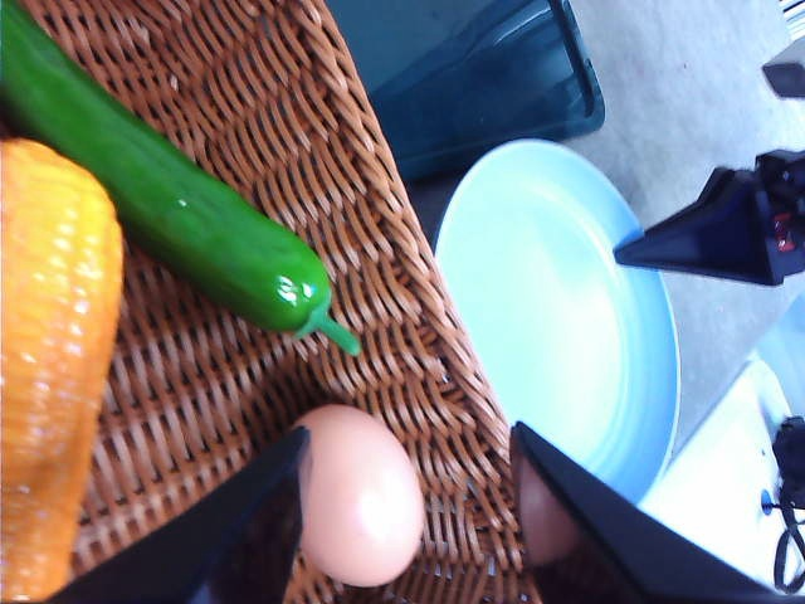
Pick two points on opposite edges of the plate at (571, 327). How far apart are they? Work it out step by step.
True size ≈ 20.1 cm
Opposite edges: (497, 149), (646, 491)
Size in pixels = sqrt((646 - 497)^2 + (491 - 149)^2) = 373 px
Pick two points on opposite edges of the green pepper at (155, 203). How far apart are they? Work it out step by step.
True size ≈ 3.0 cm
Opposite edges: (129, 235), (191, 161)
Size in pixels = sqrt((191 - 129)^2 + (235 - 161)^2) = 97 px
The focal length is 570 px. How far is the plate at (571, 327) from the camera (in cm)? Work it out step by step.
Distance = focal length * true size / size in pixels = 570 * 20.1 / 373 = 30.7 cm
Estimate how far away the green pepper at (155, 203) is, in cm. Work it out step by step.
Distance = focal length * true size / size in pixels = 570 * 3.0 / 97 = 17.6 cm
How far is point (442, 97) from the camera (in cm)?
30.3
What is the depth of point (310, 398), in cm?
21.7
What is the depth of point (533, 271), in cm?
32.4
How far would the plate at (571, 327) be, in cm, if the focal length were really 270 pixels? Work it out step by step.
Distance = focal length * true size / size in pixels = 270 * 20.1 / 373 = 14.5 cm
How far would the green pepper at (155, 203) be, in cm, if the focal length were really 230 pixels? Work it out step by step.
Distance = focal length * true size / size in pixels = 230 * 3.0 / 97 = 7.1 cm
